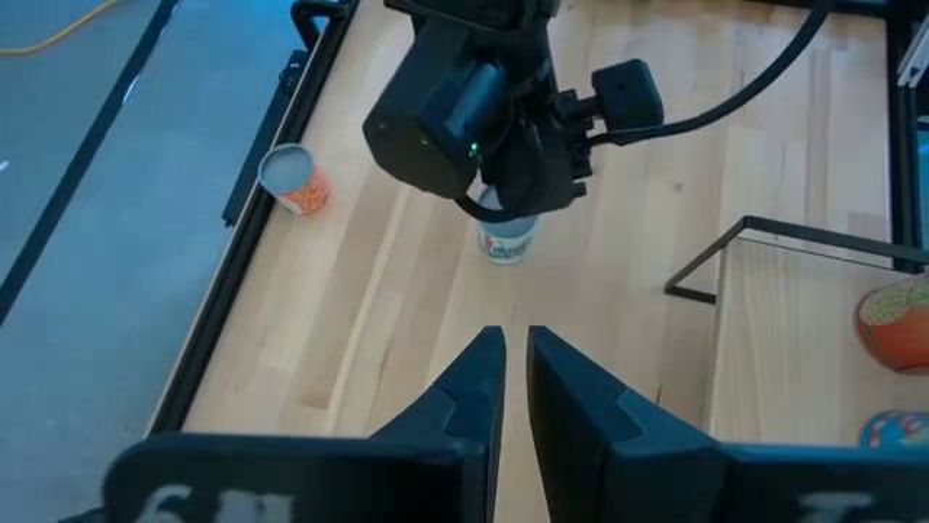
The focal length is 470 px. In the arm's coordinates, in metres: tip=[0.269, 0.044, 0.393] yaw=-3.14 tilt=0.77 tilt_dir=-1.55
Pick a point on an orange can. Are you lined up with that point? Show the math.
Orange can: pixel (891, 313)
Spot straight below the gripper: (488, 448)
Error right in the picture ≈ 0.277 m
Error up in the picture ≈ 0.076 m
Picture right, in the arm's axes = (cos(yaw), sin(yaw)) = (cos(-3.14), sin(-3.14)) = (-1.000, -0.002)
Picture up, in the arm's axes = (-sin(yaw), cos(yaw)) = (0.002, -1.000)
Move = error right × picture right + error up × picture up = 0.277 × (-1.000, -0.002) + 0.076 × (0.002, -1.000) = (-0.277, -0.077) m
New position = tip + move = (0.269, 0.044) + (-0.277, -0.077) = (-0.008, -0.033) m
Distance to move = √((-0.277)² + (-0.077)²) = 0.288 m
Lined up (within 0.02 m)? 0.288 ≥ 0.02, so no
